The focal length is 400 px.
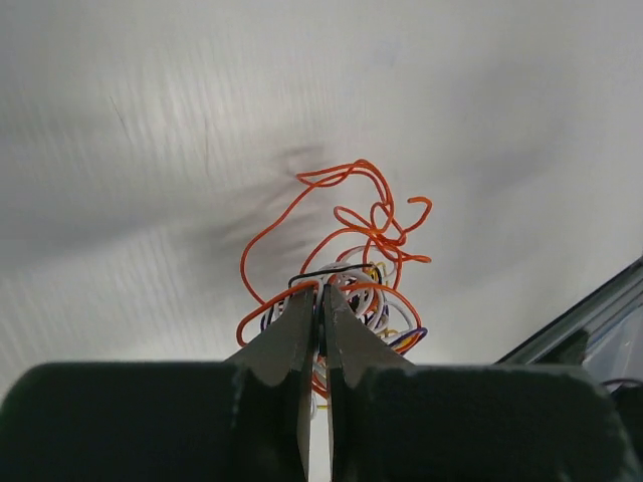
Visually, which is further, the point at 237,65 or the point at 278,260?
the point at 278,260

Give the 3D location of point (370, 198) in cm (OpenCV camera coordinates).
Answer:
(2.8, -3.0, 24.0)

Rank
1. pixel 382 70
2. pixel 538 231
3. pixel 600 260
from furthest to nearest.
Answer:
pixel 600 260, pixel 538 231, pixel 382 70

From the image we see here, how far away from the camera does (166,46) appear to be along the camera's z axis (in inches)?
6.15

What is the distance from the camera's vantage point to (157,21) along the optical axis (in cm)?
15.2

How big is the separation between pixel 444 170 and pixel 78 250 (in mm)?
220

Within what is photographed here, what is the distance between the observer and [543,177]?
346 millimetres

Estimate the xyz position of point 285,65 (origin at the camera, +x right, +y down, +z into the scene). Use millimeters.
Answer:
(-18, -86, 186)

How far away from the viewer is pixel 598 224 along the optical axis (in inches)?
17.52

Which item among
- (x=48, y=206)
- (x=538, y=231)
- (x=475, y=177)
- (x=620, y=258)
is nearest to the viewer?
(x=48, y=206)

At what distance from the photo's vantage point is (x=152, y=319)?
0.615ft

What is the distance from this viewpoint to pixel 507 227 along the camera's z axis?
339 mm

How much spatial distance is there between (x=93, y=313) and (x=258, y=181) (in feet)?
0.314

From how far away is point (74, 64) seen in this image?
0.142 meters

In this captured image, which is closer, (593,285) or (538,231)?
(538,231)

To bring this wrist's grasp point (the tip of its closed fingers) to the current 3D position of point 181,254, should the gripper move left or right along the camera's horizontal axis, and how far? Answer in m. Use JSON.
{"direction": "left", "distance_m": 0.066}

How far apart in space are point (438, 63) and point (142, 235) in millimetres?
195

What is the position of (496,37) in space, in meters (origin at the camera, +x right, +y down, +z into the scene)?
(0.115, -0.139, 0.260)

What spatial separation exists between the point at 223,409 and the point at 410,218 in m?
0.246

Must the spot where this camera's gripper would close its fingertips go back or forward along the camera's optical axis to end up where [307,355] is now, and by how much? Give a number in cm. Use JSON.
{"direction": "back", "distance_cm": 6.3}

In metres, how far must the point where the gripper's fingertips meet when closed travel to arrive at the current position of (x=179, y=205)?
0.079

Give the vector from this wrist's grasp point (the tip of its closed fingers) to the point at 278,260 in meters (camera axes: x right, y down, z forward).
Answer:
(-0.024, -0.010, 0.068)

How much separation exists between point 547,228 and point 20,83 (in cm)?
40.5

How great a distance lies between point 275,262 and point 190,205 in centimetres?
5.7

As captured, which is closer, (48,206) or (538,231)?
(48,206)

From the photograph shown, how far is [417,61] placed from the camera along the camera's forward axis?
229mm

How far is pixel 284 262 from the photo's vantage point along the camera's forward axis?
22.1cm
